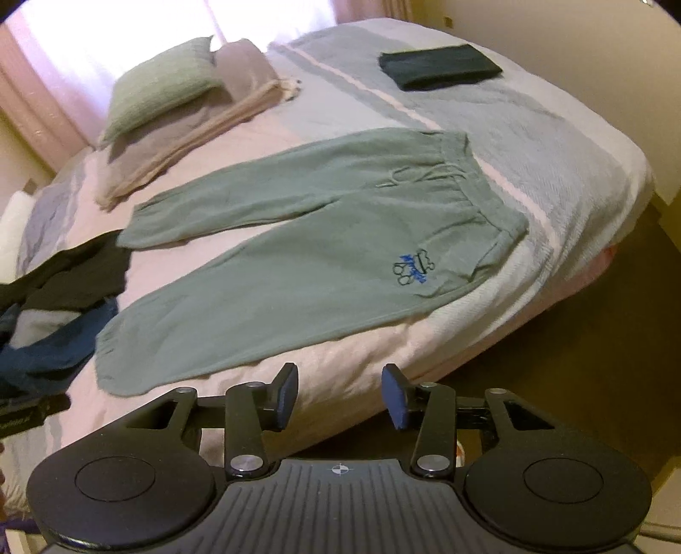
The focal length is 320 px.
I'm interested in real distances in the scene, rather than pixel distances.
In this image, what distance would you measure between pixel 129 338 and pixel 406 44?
48.35 inches

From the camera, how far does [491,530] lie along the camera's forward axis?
38mm

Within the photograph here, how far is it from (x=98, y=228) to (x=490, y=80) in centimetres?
124.5

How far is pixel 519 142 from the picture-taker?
0.563 metres

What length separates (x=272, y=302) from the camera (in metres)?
0.502

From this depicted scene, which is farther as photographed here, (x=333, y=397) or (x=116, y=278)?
(x=116, y=278)

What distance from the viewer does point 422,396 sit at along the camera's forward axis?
93 mm

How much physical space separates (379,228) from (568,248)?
33.7 cm

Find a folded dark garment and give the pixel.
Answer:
[438,66]

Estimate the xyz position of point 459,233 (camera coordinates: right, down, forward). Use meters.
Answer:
(0.189, -0.091, 0.475)

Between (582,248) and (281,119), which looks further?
(281,119)

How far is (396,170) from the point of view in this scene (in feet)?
1.811

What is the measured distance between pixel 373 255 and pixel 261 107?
635mm

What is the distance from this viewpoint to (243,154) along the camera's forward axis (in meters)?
0.729

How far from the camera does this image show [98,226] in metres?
0.784

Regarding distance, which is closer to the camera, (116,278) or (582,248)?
(582,248)

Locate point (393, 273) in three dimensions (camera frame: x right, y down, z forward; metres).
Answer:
(0.082, -0.027, 0.482)

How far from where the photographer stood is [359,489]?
5.1 cm
